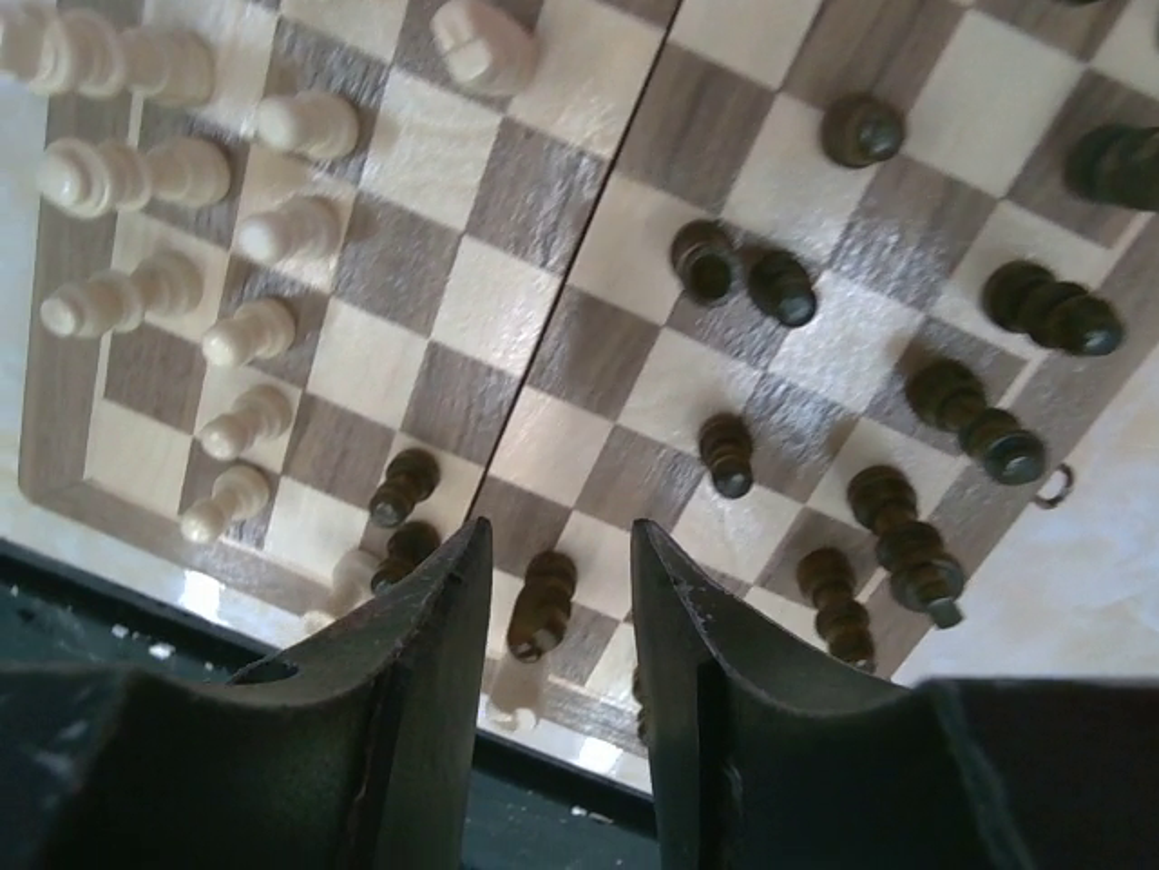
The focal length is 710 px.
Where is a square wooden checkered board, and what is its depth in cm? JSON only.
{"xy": [504, 334], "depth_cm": 19.4}
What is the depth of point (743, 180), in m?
0.17
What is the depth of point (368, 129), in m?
0.18
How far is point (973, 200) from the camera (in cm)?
16.8
